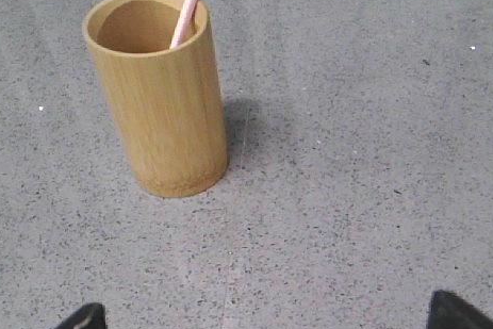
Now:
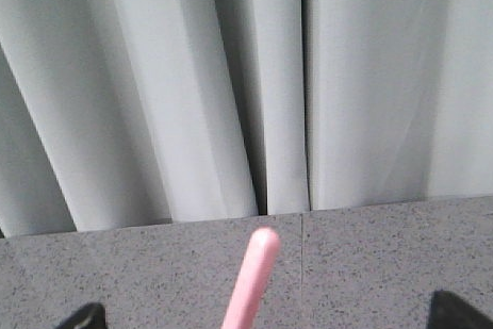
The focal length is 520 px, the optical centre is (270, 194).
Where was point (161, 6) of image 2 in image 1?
out of view
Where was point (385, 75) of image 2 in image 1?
out of view
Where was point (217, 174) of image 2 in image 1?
out of view
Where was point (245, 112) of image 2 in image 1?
out of view
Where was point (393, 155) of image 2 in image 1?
out of view
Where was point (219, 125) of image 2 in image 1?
out of view
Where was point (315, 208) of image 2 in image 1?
out of view
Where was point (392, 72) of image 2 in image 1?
out of view
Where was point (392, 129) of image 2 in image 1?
out of view
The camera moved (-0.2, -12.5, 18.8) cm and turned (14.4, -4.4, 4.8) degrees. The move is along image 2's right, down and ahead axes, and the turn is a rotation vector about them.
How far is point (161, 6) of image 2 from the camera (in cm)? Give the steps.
Match in image 1: out of view, so can't triangulate
Estimated depth ≈ 40.6 cm
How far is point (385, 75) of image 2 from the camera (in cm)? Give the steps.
Match in image 1: out of view, so can't triangulate
Estimated depth ≈ 44.5 cm
